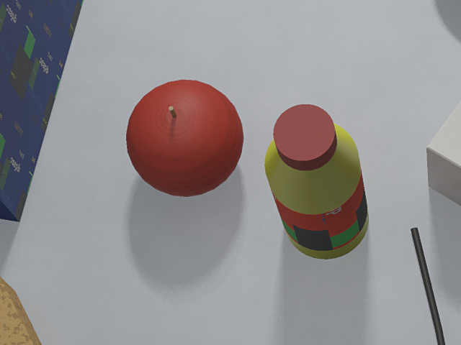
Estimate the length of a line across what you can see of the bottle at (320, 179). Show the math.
Physical span ≈ 4.7 cm
Endpoints: (273, 196), (360, 166)
Span in the image = √((360 − 273)² + (196 − 166)²) = 92 px
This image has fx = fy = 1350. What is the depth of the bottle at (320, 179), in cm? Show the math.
Depth = focal length × physical span / span in the image = 1350 × 4.7 / 92 = 69.0 cm
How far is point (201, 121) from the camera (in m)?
0.73
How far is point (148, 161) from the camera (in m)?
0.74
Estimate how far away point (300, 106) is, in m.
0.66
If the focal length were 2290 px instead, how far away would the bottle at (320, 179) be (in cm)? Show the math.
Depth = focal length × physical span / span in the image = 2290 × 4.7 / 92 = 117.0 cm
